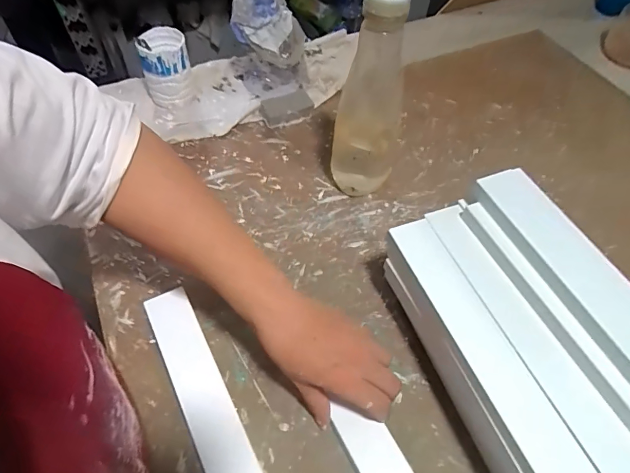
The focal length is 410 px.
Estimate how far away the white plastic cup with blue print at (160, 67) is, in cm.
58.7
